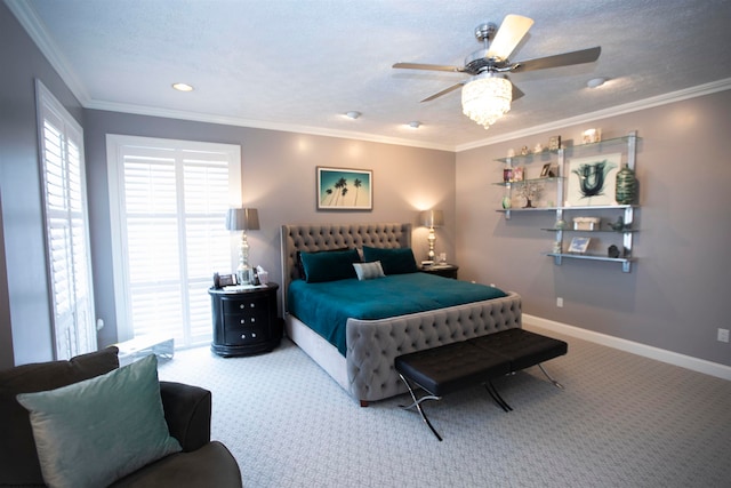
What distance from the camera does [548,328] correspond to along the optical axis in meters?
4.48

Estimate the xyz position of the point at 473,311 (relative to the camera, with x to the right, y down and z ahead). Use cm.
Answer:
(98, 61, 304)

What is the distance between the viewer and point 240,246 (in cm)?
405

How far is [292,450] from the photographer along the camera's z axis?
2.19 m

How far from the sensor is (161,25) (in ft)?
6.83

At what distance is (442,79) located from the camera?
113 inches

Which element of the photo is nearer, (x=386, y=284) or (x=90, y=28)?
(x=90, y=28)

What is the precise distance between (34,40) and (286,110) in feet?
6.64

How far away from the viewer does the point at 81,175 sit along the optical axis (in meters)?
3.16

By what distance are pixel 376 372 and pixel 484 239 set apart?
339 centimetres

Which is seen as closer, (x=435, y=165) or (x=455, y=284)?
(x=455, y=284)

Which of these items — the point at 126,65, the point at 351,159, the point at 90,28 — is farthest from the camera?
the point at 351,159

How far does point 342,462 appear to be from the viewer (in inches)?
82.0

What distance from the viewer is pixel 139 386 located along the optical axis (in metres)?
1.42

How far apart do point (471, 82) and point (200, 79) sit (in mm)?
2277

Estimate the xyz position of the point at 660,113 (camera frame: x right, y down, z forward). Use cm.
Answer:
(301, -133, 341)

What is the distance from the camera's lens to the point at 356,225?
4.77 metres

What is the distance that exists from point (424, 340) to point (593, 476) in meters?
1.31

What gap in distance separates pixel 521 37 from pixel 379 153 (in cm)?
333

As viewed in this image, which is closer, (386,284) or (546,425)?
(546,425)

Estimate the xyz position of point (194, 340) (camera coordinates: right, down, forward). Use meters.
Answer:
(-2.02, 1.13, 3.95)

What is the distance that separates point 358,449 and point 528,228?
12.3 feet

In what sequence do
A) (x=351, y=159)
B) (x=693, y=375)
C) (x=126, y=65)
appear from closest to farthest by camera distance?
(x=126, y=65)
(x=693, y=375)
(x=351, y=159)
